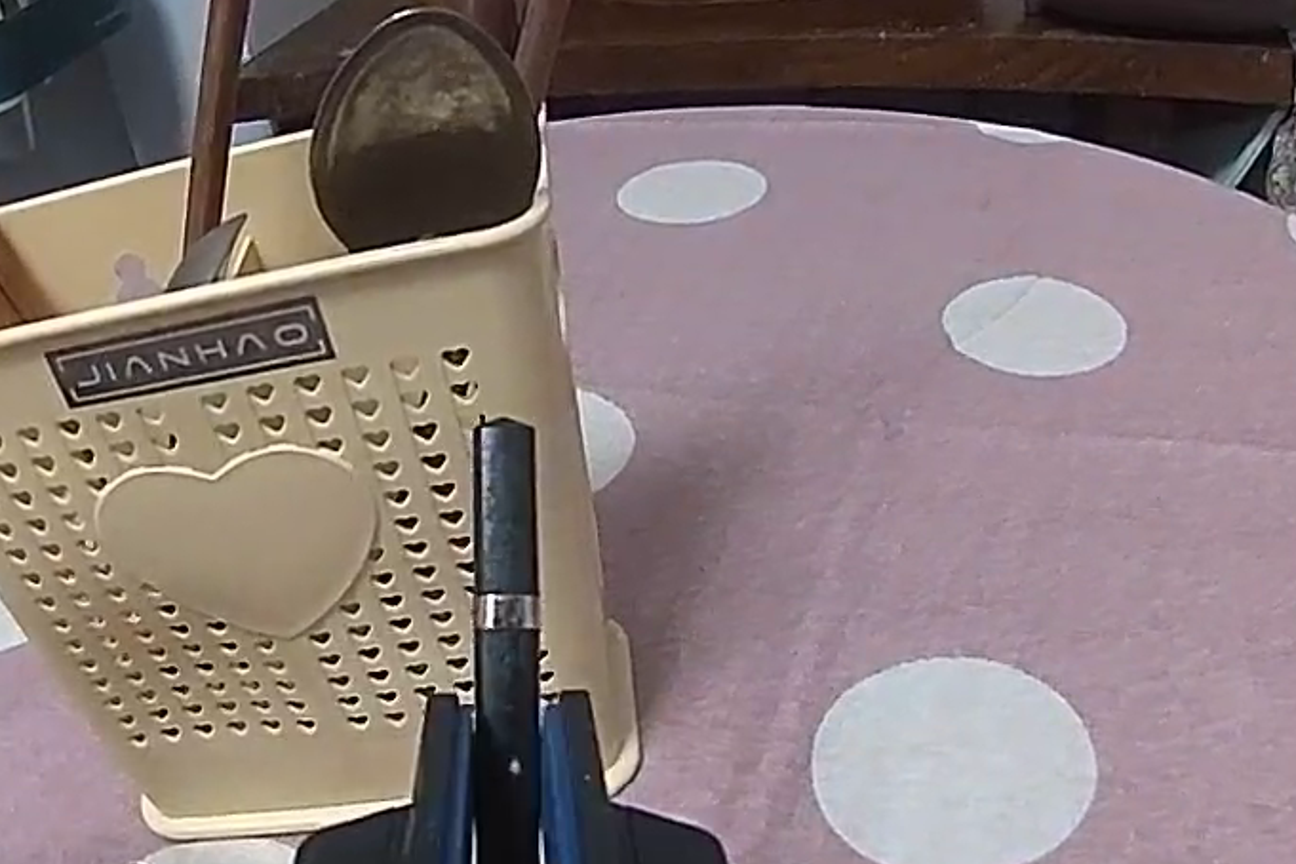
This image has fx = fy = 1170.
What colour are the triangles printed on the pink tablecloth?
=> The shapes printed on the pink tablecloth are round spots rather than triangles, and they are white.
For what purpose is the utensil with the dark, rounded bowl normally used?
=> It is normally used for scooping, stirring or serving food.
Can you estimate how wide the dark spoon @ [423, 137] actually is? Measure in cm. No need to be exact. Digits only.
=> 4
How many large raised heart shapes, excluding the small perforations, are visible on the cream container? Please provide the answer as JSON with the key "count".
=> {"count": 1}
Give me the depth of the dark spoon @ [423, 137]. Measure in cm. No need to be exact. Digits only.
=> 18
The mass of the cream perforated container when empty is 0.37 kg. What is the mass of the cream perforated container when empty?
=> 0.37 kg
